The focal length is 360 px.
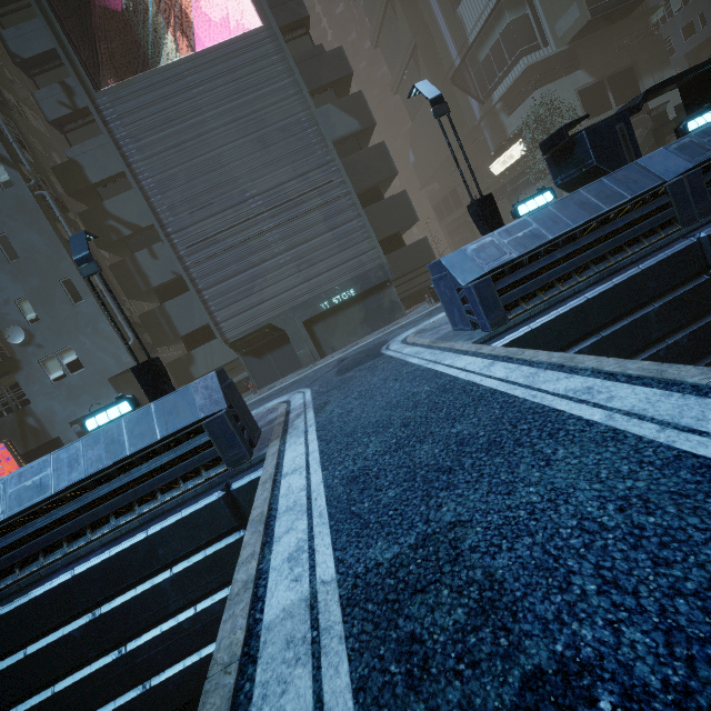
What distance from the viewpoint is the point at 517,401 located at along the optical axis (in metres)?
4.46

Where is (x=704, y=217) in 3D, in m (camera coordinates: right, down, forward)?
(8.58, -3.40, 8.73)

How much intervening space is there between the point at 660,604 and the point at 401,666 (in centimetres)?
142

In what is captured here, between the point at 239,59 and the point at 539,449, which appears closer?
the point at 539,449

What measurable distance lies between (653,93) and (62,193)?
104 feet

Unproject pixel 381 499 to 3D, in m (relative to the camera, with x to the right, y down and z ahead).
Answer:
(0.28, 1.55, 3.83)

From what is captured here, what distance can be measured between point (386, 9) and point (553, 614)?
55472 mm

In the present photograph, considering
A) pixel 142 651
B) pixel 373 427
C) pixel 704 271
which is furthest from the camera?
pixel 704 271

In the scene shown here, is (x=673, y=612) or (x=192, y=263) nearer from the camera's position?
(x=673, y=612)

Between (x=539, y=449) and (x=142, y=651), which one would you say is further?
(x=142, y=651)

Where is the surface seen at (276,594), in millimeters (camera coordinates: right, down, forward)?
(-719, 2168, 3219)

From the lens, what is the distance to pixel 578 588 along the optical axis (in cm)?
204

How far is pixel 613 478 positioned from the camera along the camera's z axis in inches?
104

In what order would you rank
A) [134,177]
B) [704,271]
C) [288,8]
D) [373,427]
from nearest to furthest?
1. [373,427]
2. [704,271]
3. [134,177]
4. [288,8]

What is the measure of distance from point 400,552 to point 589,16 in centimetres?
3685

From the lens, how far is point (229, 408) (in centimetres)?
817

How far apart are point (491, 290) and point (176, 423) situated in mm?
7447

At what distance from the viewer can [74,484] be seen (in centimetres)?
717

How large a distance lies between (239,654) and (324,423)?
4.84m

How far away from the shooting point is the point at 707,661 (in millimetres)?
1517

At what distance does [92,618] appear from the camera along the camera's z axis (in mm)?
6910

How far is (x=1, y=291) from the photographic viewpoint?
56.5ft

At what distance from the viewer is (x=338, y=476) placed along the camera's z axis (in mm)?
4852
